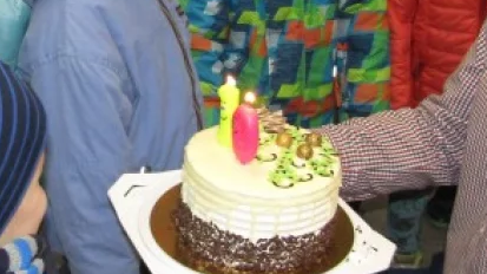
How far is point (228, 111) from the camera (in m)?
1.577
